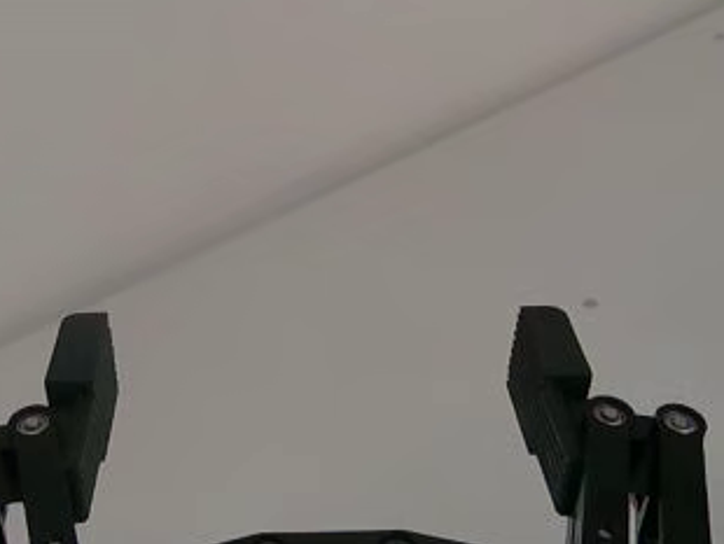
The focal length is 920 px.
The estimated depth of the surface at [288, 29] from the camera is 0.424 m.
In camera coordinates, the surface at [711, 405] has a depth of 0.313 m.
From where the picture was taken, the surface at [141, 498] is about 0.297 m away.
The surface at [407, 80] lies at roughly 0.481 m from the camera.
